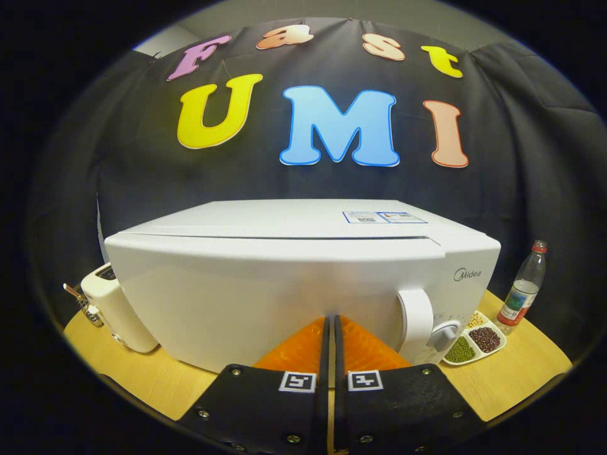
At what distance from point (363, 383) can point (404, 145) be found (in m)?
0.633

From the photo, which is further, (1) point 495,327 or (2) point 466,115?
(2) point 466,115

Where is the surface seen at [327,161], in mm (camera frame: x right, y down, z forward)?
(61, -210, 544)

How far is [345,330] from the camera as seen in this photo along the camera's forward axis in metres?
0.113

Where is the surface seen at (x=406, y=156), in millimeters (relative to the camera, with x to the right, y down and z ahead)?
(290, -243, 517)

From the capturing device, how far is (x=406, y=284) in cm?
12.4

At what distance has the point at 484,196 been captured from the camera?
1.639 ft

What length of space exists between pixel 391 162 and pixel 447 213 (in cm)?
25.8

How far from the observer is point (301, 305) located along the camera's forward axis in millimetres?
133

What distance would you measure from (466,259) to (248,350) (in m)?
0.208

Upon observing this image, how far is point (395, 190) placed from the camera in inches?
21.32

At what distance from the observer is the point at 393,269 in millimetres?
121

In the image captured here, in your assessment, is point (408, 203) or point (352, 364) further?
point (408, 203)

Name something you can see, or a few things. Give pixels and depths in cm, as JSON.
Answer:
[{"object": "closed microwave door", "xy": [252, 304], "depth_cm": 13.7}, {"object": "handle", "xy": [415, 320], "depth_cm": 10.7}]

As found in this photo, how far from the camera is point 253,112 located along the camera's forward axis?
52.8cm

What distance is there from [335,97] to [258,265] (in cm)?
61.3

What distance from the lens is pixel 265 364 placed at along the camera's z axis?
8.0 centimetres

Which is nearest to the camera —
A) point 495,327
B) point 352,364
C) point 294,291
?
point 352,364
